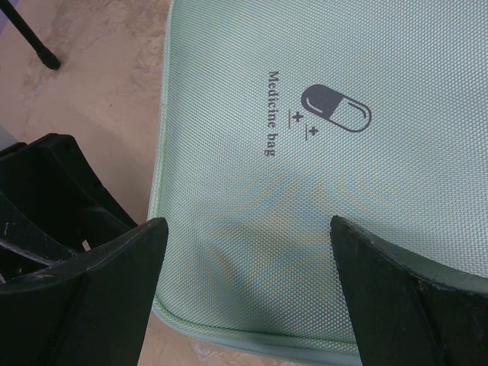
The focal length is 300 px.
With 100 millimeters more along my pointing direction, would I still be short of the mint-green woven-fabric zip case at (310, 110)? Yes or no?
no

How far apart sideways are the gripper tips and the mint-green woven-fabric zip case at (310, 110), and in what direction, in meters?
right: 0.035 meters

